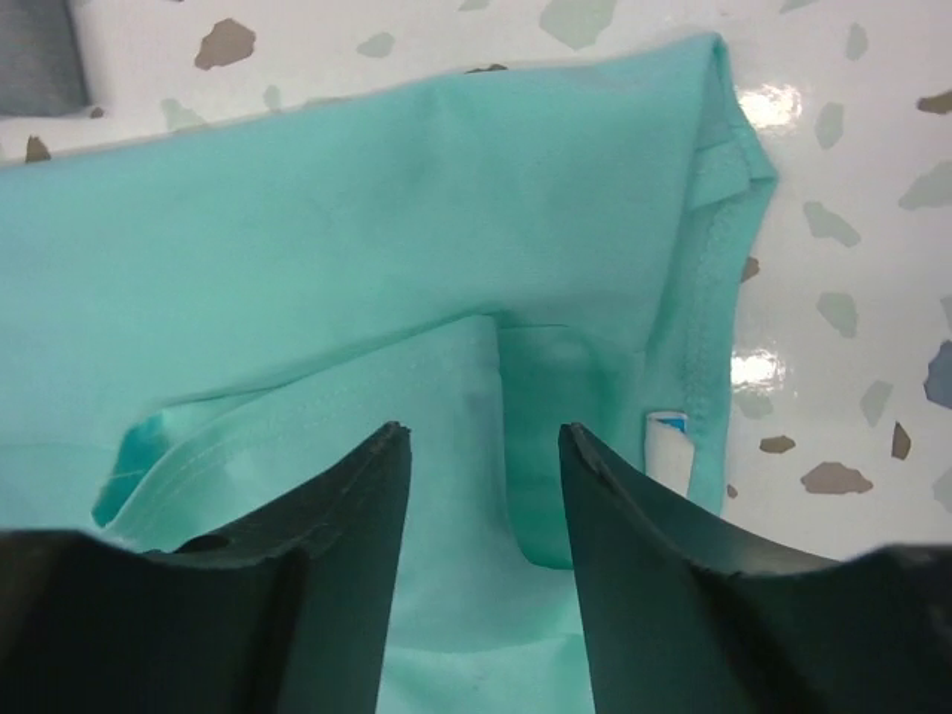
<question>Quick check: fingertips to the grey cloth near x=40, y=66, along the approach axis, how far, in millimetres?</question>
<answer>94 millimetres.</answer>
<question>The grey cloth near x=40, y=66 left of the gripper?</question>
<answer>Yes.</answer>
